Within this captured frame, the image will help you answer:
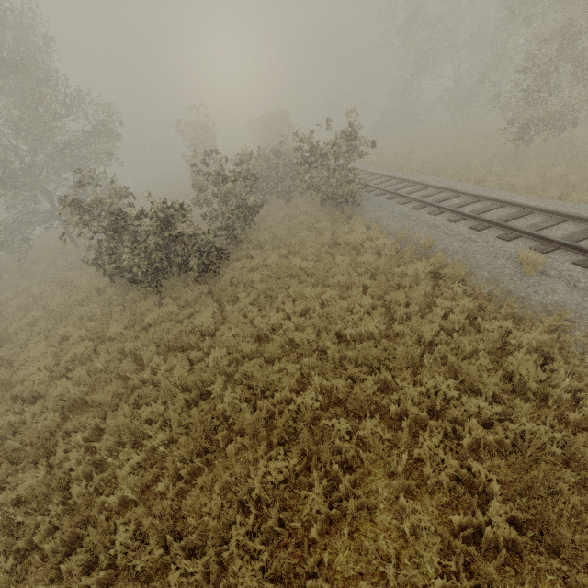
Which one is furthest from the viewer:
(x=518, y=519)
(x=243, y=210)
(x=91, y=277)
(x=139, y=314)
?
(x=91, y=277)

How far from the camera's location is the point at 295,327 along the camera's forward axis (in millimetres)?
7949

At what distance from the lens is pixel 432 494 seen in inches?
167

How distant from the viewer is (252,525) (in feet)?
14.5

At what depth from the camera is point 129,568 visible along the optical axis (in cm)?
429

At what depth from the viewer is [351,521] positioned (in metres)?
4.18

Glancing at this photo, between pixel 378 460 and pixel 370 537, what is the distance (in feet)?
3.42

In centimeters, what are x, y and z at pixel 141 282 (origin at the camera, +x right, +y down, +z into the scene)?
(-609, -46, 1170)

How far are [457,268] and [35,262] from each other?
24.0m

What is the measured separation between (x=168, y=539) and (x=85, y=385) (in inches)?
192

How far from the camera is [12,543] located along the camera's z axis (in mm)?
4629

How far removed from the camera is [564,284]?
6512mm

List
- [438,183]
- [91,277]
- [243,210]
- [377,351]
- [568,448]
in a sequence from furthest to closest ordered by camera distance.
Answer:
[91,277]
[438,183]
[243,210]
[377,351]
[568,448]

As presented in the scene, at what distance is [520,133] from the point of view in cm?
1426

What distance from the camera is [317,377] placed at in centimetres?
593

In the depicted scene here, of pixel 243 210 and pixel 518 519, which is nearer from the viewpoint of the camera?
pixel 518 519

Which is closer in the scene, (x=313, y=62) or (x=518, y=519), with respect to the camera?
(x=518, y=519)

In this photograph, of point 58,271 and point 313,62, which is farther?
point 313,62

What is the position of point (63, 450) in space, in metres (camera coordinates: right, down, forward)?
(-4.78, 3.25, 6.10)

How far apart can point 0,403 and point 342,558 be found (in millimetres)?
8859

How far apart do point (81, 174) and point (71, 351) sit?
627 cm

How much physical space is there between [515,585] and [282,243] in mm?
11077
